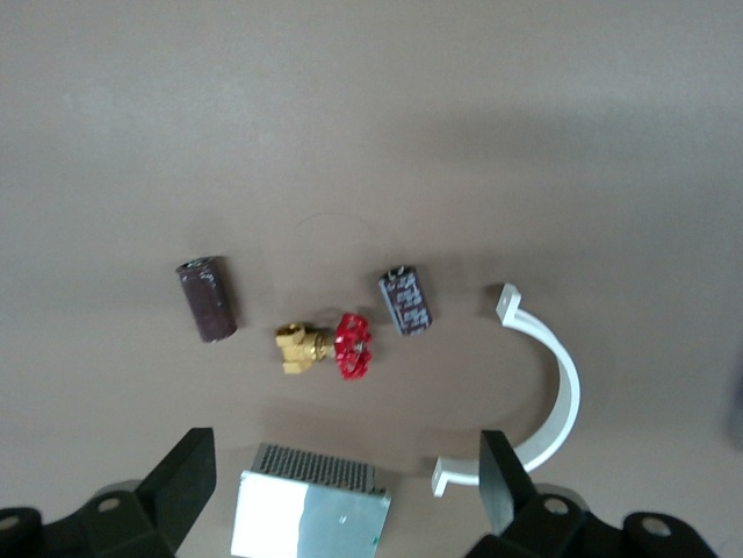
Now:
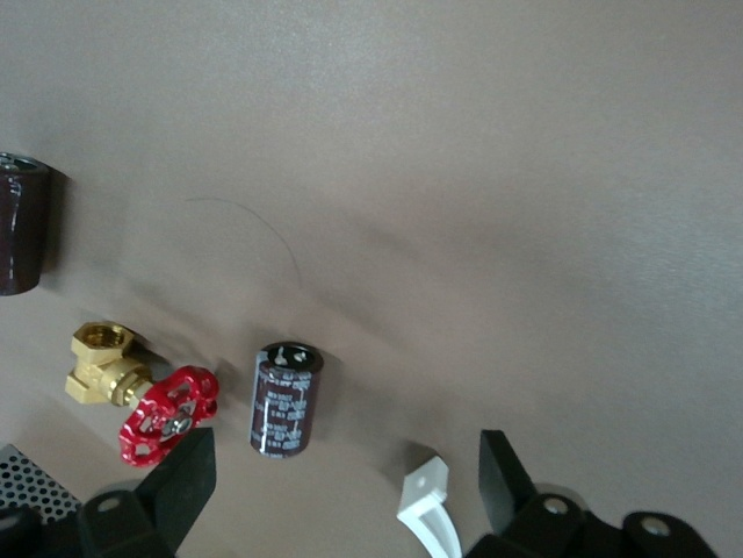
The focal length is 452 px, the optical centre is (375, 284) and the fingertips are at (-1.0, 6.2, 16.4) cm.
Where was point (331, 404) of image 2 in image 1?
[432, 290]
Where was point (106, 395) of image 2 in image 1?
[311, 359]
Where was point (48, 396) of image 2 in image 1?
[270, 397]
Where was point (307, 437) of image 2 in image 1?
[430, 313]
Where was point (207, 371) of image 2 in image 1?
[355, 314]
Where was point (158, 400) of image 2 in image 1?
[344, 334]
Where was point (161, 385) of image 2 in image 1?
[341, 326]
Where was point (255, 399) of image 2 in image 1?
[392, 305]
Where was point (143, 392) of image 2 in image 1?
[330, 343]
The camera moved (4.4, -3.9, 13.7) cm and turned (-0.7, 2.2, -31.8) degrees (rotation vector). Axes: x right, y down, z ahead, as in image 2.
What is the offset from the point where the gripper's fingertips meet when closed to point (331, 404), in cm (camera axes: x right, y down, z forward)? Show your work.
In image 1: (432, 290)
Lens distortion: small
Without the rotation = (432, 290) rotated by (0.7, -2.2, 31.8) degrees = (405, 309)
Disparity in y = 309 − 404 = -95 px
Pixels from centre = 309 − 284 = 25 px
Depth = (focal length × move down − pixels from centre × move ahead) / disparity = (452 × (-3.9) − 25 × 13.7) / (-95) = (-1762.8 − 342.5) / (-95) = -2105.3 / (-95) = 22.2 cm
Right of the camera = (x − centre x) × depth / focal length = (331 − 375) × 22.2 / 452 = -2.2 cm
Down from the camera = (y − centre y) × depth / focal length = (404 − 284) × 22.2 / 452 = 5.9 cm
Offset = (right, down, depth) − fingertips = (-2.2, 5.9, 22.2) − (-1.0, 6.2, 16.4) = (-1.2, -0.3, 5.8) cm
Between the fingers? no
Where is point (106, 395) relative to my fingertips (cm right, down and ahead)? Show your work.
In image 1: (311, 359)
Lens distortion: small
Without the rotation = (311, 359) rotated by (0.7, -2.2, 31.8) degrees = (265, 304)
Disparity in x = 265 − 106 = 159 px
Pixels from centre = 265 − 375 = -110 px
Depth = (focal length × move right − pixels from centre × move ahead) / disparity = (452 × 4.4 − (-110) × 13.7) / 159 = (1988.8 − (-1507)) / 159 = 3495.8 / 159 = 22.0 cm
Right of the camera ≈ -13.3 cm
Down from the camera ≈ 5.5 cm
Offset = (right, down, depth) − fingertips = (-13.3, 5.5, 22.0) − (-1.0, 6.2, 16.4) = (-12.3, -0.7, 5.6) cm
Between the fingers? no
